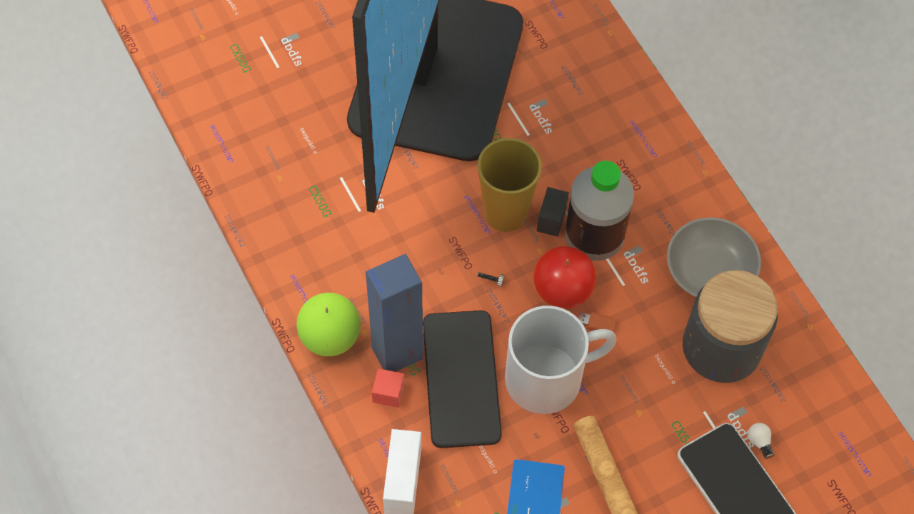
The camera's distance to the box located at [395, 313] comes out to 1.62 m.
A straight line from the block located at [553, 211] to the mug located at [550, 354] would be 0.16 m long.
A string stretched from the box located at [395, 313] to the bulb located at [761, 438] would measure 0.41 m.
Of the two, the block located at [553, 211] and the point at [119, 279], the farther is the point at [119, 279].
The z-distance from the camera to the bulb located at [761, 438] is 1.70 m.
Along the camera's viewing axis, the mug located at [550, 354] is 1.75 m out.
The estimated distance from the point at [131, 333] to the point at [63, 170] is 0.31 m.
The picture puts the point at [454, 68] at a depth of 1.91 m.
